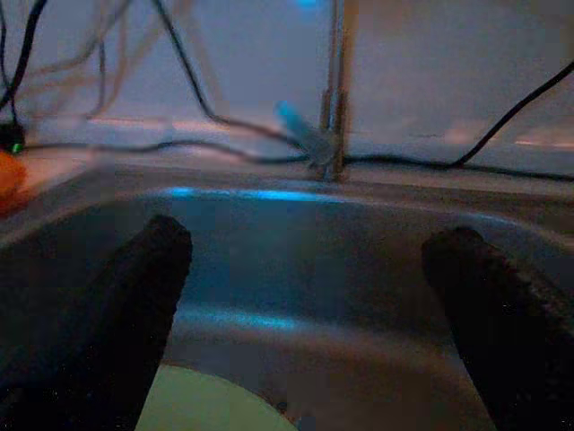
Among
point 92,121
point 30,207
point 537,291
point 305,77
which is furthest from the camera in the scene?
point 92,121

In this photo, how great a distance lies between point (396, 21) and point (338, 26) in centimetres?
6.7

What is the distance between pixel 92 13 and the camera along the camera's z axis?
0.394m

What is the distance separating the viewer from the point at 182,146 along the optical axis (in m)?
0.455

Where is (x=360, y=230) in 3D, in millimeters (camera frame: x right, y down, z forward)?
(76, 20, 364)

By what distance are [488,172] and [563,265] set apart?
14.0 cm

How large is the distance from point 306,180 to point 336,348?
0.623 feet

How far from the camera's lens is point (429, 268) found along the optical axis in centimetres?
10.0

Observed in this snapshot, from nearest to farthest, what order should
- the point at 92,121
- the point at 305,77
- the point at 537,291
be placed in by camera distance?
the point at 537,291
the point at 305,77
the point at 92,121

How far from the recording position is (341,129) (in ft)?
1.233

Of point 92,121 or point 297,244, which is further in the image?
point 92,121

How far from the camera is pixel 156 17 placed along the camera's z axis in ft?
1.277

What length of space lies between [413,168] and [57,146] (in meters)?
0.441

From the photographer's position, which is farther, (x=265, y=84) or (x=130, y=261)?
(x=265, y=84)

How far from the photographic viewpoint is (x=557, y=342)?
0.191 feet

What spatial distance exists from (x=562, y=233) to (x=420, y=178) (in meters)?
0.139

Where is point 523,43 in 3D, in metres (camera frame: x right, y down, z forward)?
(0.237, -0.167, 0.354)

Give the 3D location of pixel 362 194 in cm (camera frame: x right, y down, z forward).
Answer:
(7.8, -1.7, 36.5)

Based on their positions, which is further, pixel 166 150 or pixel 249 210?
pixel 166 150

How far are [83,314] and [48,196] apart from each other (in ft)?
1.133

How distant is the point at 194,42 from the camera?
1.302ft

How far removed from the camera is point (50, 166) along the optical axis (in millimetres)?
407

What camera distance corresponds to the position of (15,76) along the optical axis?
1.403 feet
